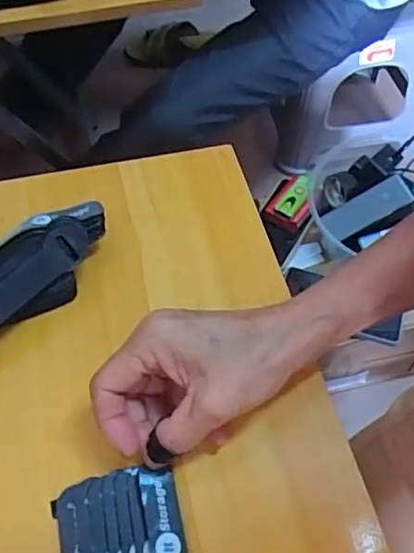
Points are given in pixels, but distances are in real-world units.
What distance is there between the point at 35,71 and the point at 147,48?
35.6cm

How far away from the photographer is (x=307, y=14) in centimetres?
77.1

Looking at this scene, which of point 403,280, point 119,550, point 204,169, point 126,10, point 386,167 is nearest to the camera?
point 119,550

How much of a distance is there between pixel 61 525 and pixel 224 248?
210 mm

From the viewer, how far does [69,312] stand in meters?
0.371

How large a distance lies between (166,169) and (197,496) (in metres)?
0.253

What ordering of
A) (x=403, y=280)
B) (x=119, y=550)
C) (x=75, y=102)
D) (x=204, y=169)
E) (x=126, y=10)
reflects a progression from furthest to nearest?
(x=75, y=102), (x=126, y=10), (x=204, y=169), (x=403, y=280), (x=119, y=550)

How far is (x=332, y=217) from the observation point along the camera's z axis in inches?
29.83

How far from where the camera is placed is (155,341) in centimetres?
28.2

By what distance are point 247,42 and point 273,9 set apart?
0.105 meters

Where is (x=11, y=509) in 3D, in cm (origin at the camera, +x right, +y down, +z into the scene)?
(-10.3, 12.2, 30.1)

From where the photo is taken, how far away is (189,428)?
0.917ft

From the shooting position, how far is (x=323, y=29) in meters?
0.771

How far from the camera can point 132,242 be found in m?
0.406

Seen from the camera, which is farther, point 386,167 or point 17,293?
point 386,167

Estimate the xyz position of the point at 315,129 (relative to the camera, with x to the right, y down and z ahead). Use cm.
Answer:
(20.9, -28.3, 105.1)

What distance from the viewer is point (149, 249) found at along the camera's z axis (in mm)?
407

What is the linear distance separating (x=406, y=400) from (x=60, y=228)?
307 millimetres

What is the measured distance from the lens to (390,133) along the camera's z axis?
108.9cm

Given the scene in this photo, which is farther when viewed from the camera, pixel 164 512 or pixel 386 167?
pixel 386 167

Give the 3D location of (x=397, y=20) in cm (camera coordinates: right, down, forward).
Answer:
(31.5, -42.3, 89.0)

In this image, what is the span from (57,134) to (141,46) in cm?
33.6

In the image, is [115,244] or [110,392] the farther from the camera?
[115,244]
